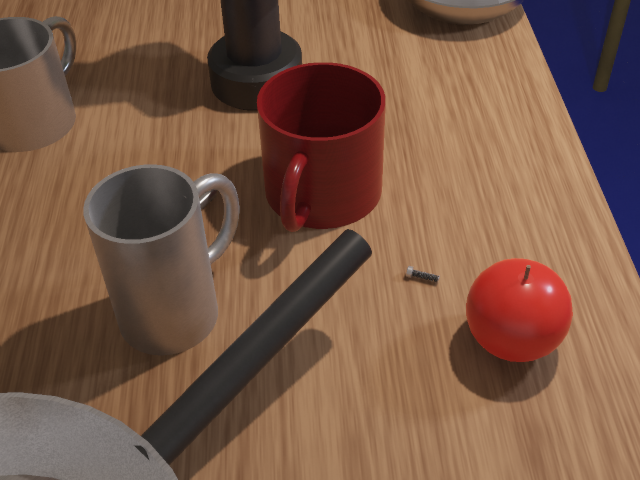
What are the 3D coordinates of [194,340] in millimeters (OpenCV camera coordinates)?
(-79, 63, 533)

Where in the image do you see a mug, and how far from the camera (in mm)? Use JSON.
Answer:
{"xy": [322, 163], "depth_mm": 562}

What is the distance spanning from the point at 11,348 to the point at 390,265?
25.3 centimetres

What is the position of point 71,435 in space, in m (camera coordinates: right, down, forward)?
(-0.135, 0.106, 0.460)

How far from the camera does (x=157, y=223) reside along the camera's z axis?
53.5 centimetres

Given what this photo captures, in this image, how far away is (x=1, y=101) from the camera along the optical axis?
2.092 ft

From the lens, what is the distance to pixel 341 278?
0.490 m

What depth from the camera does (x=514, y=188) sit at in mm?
631

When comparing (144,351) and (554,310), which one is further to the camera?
(144,351)

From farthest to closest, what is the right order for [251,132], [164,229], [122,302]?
[251,132] > [164,229] > [122,302]

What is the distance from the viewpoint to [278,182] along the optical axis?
0.591m

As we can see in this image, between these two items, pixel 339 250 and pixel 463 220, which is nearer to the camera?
pixel 339 250

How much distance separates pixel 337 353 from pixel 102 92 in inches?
13.42

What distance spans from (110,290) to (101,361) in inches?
2.14

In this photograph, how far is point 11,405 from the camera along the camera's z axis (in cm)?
46.1

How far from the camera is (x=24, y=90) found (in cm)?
63.7

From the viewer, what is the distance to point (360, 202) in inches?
23.61

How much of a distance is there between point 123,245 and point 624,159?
1.289 metres
